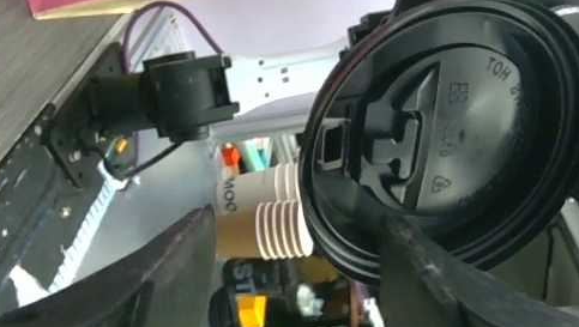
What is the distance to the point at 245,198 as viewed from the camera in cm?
88.5

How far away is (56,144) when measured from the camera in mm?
483

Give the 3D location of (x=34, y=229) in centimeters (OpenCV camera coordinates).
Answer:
(-21.8, 5.6, 44.8)

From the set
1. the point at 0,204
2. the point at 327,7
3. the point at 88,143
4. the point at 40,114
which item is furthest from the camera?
the point at 327,7

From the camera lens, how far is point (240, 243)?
2.690 ft

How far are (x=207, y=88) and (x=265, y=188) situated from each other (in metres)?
0.387

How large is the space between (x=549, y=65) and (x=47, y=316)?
0.144 metres

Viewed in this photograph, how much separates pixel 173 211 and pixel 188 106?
0.268m

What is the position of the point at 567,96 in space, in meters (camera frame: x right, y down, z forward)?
(0.083, -0.020, 0.152)

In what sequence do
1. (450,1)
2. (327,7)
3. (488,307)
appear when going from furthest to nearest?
1. (327,7)
2. (450,1)
3. (488,307)

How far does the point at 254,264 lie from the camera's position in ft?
2.916

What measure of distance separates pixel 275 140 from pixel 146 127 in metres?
0.860

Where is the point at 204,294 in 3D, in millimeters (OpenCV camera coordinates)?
(-20, 31, 125)

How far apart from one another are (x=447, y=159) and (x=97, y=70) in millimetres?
492

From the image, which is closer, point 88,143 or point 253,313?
point 88,143

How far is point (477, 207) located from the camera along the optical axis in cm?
17.2

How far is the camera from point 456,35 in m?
0.145

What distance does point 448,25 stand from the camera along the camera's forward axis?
14.3 cm

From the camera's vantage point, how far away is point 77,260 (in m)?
0.500

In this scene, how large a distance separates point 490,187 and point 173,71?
386 millimetres

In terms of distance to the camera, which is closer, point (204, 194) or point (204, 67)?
point (204, 67)

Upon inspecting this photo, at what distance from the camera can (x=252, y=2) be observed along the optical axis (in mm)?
800
